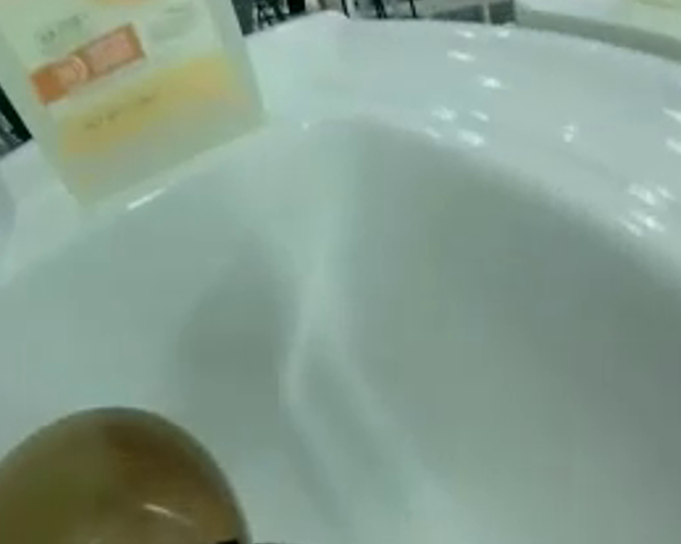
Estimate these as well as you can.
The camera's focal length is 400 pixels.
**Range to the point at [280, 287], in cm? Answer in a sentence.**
The distance from the camera to the point at [280, 287] is 19.4 centimeters.

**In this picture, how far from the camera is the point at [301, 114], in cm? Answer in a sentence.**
The estimated depth of the point at [301, 114] from the camera is 17.1 centimeters.

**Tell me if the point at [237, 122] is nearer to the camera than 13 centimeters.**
No.

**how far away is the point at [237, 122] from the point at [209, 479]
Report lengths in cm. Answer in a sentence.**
The direct distance between the point at [209, 479] and the point at [237, 122] works out to 13.8 centimeters.

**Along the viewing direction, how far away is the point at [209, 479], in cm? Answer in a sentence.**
In this image, the depth of the point at [209, 479] is roughly 10.1 centimeters.

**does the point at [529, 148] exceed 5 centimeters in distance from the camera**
Yes.

